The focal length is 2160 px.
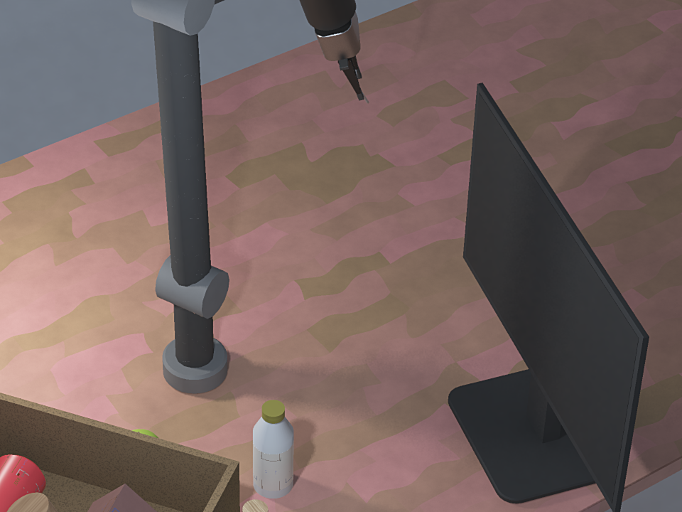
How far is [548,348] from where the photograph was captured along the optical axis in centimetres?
279.9

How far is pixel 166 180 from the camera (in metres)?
2.763

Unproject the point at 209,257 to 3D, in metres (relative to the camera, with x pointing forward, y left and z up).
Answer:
(2.869, 0.175, -0.001)

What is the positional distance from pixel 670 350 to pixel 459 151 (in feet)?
1.703

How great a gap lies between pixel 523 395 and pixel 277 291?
1.327 ft

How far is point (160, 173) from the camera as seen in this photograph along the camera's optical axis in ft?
10.963

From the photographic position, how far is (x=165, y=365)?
298.9 cm

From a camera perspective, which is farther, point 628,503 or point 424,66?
point 628,503

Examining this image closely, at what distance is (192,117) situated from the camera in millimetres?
2678

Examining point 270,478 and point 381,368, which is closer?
point 270,478

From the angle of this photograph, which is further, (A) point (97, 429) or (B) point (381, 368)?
(B) point (381, 368)

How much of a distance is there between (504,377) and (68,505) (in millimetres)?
633

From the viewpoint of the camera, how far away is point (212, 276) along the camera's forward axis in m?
2.878

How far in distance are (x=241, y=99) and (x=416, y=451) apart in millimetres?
802

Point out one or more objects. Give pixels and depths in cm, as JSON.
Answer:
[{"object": "monitor", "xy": [548, 331], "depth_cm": 278.2}]

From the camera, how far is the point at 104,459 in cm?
282.0

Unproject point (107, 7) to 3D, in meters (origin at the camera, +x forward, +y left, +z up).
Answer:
(5.101, 0.550, 0.585)

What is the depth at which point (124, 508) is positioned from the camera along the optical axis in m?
2.715
